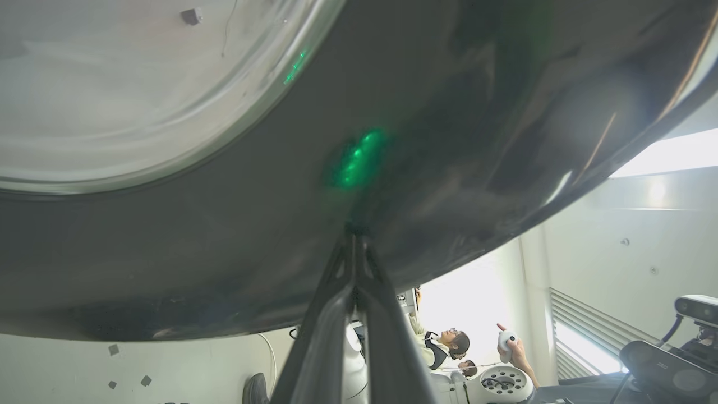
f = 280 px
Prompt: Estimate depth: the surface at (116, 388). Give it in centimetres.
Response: 50.3 cm.

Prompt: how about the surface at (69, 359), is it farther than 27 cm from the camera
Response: Yes.

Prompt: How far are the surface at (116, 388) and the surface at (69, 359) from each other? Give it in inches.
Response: 4.6 in.

